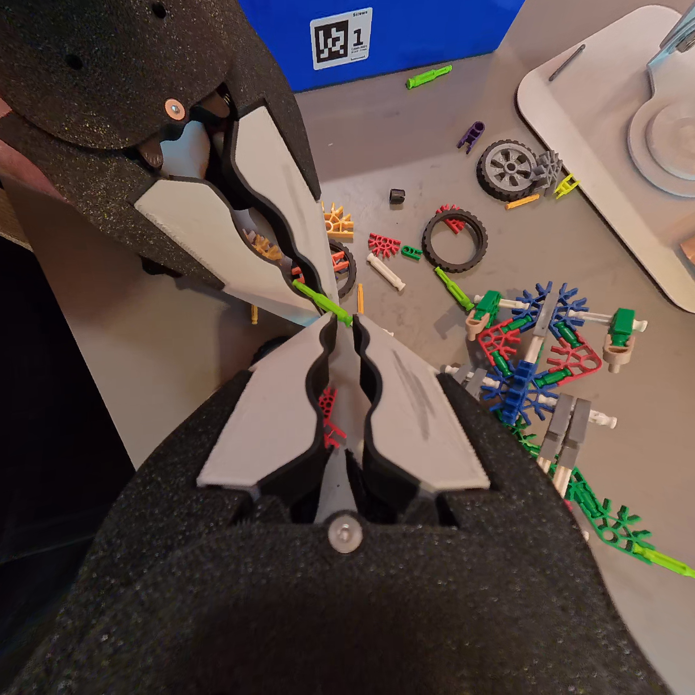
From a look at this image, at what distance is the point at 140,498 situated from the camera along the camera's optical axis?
2.37 inches

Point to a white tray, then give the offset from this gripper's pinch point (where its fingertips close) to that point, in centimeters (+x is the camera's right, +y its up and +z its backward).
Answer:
(564, 112), offset (16.7, 16.6, -7.2)

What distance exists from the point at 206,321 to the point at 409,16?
24.2cm

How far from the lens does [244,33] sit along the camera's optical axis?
0.105 metres

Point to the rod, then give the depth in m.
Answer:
(319, 299), 0.149 m

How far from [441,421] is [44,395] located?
9.13 inches

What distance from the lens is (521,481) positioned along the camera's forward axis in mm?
64

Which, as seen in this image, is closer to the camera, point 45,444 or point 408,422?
point 408,422

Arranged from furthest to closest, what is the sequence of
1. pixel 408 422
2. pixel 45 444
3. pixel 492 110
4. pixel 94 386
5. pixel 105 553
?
pixel 492 110 → pixel 94 386 → pixel 45 444 → pixel 408 422 → pixel 105 553

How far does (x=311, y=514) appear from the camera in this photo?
184mm

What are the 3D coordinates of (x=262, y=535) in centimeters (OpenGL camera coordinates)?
(-1.5, -3.3, -5.1)

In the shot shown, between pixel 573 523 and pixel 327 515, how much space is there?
0.514 ft

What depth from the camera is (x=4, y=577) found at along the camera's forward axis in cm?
16.1

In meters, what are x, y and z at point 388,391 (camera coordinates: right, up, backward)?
(0.012, -0.013, -0.088)

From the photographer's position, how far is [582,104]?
226mm

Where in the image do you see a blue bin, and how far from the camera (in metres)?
(395,37), 0.202 metres

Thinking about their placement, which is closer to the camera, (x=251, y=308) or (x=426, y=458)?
(x=426, y=458)

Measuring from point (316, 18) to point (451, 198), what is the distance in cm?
13.8

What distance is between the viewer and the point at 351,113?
22.4 centimetres

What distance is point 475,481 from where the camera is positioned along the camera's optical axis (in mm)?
64
